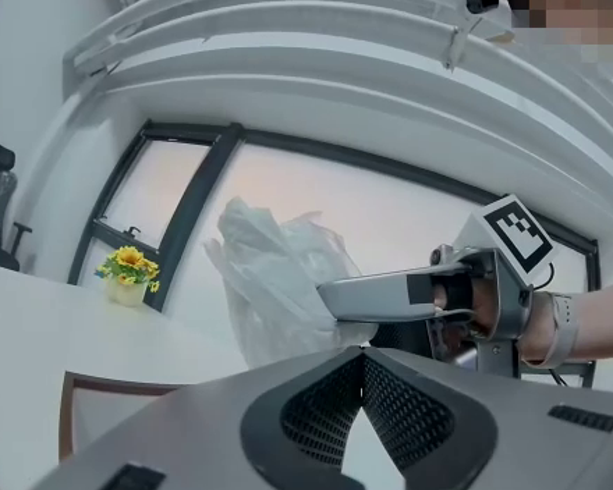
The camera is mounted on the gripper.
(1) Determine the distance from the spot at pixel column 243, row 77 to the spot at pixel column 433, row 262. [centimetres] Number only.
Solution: 133.5
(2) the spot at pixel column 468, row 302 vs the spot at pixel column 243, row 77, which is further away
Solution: spot at pixel column 243, row 77
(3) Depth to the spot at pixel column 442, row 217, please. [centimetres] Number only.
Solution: 92.2
